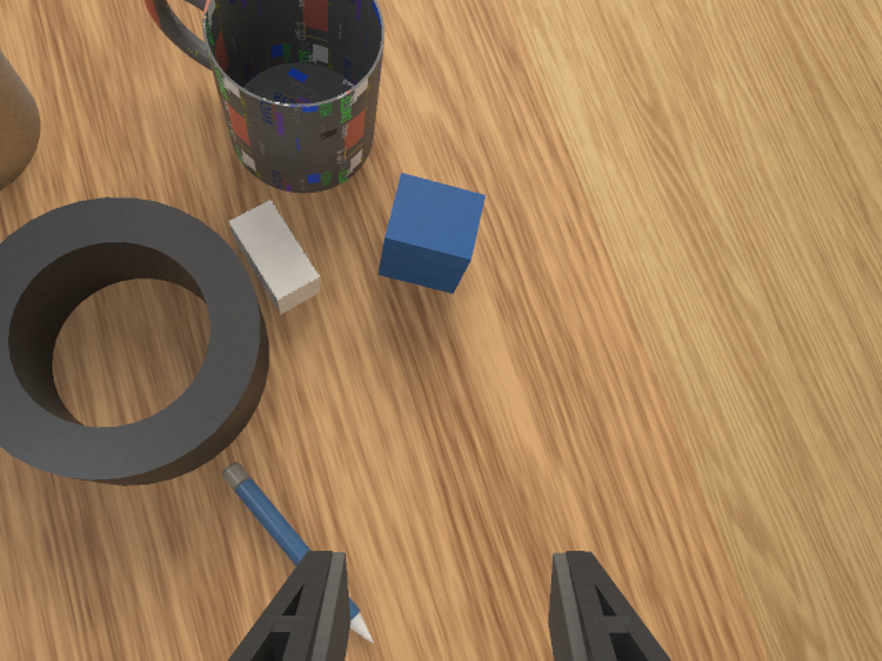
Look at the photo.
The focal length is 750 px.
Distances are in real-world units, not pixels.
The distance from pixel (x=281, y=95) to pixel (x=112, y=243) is 0.12 m.
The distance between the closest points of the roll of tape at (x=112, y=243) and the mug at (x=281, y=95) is 0.05 m.
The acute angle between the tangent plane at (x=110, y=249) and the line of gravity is 0 deg.
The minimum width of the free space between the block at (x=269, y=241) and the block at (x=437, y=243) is 0.03 m.
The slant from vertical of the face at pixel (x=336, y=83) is 89 deg.
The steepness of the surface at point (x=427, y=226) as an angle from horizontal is 0 deg.
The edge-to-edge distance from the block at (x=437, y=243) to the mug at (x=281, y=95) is 0.03 m.
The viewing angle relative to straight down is 16 deg.
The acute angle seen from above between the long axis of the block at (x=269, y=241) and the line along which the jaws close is 57 deg.
